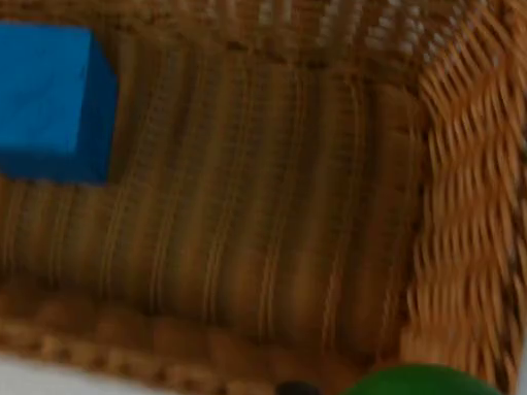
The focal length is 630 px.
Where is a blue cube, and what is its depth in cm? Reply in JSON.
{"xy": [37, 114], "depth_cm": 24.9}
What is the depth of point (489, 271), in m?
0.235
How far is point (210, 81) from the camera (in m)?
0.304
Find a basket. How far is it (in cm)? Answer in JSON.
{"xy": [310, 216], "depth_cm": 29.0}
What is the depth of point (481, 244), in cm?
24.2
